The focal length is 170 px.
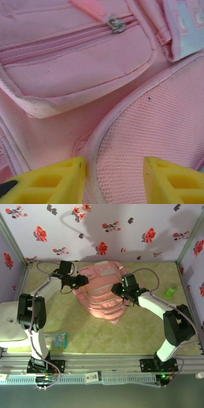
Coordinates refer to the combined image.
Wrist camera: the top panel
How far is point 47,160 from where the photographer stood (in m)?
0.102

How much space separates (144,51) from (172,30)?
0.040 meters

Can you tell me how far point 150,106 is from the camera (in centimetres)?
13.0

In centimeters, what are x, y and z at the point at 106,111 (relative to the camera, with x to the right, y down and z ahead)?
(0.3, 0.7, 12.8)

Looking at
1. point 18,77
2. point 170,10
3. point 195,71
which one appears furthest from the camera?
point 195,71

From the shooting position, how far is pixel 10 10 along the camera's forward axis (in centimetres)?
9.3

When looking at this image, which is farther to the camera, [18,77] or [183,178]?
[18,77]

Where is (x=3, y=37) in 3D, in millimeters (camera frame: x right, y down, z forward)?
(-50, -33, 87)

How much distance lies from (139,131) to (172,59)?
8.4 cm

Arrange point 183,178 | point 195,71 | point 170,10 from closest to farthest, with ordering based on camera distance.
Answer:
point 183,178, point 170,10, point 195,71

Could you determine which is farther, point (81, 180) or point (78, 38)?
point (78, 38)

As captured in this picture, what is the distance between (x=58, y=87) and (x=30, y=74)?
0.016 meters

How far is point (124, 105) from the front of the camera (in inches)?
4.50

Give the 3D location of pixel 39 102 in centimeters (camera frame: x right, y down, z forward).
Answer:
(-3.3, 0.0, 9.2)

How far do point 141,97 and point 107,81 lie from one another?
2.9 centimetres

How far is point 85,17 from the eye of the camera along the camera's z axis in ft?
0.376

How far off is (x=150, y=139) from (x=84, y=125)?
51mm

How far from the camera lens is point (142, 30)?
139 millimetres

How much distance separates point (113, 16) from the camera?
0.126 meters

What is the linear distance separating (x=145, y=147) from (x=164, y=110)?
3.8 cm

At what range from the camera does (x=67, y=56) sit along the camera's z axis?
10.7 centimetres

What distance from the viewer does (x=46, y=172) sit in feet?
0.242

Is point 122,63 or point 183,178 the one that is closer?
point 183,178
